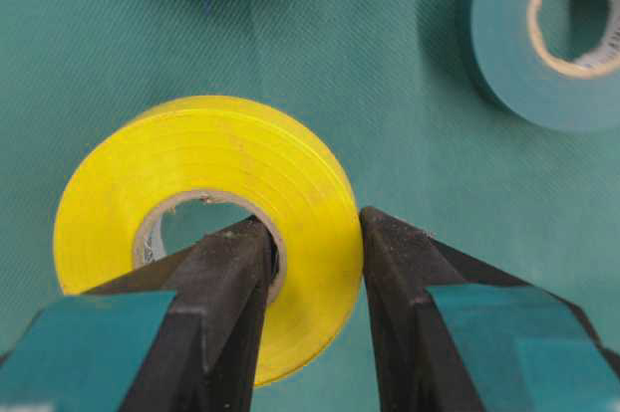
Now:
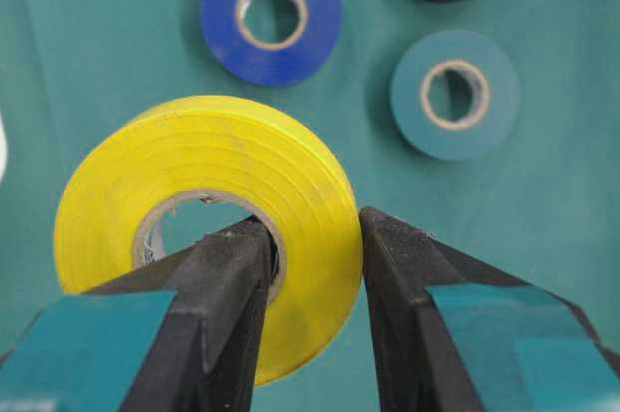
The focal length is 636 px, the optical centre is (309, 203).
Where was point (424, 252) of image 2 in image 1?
on the gripper
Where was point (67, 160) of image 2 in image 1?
out of view
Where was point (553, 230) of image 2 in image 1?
out of view
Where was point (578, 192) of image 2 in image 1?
out of view
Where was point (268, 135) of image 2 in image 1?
moved
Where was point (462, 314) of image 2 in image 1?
on the gripper
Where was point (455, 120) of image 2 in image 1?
[575, 59]
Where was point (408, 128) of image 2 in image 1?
[497, 76]
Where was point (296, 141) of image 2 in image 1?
moved
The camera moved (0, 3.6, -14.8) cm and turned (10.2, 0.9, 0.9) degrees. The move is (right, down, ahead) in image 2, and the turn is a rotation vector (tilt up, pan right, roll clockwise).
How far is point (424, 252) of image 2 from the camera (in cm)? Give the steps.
Match in image 1: it moves with the camera, so can't triangulate
Depth ≈ 11.6 cm
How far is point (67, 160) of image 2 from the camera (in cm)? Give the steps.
Match in image 1: out of view, so can't triangulate
Depth ≈ 35.4 cm
